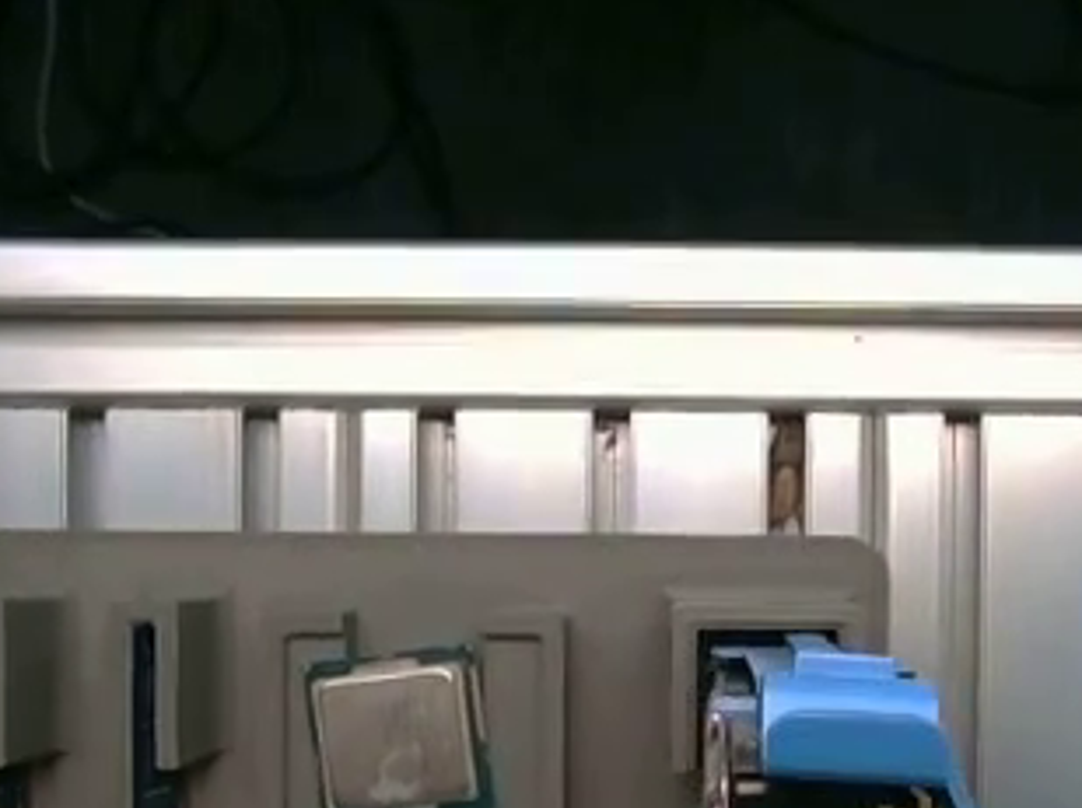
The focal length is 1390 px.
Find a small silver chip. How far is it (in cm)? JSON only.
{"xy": [397, 722], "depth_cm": 29.5}
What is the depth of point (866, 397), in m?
0.316
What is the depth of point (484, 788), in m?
0.298
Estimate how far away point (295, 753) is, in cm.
30.0
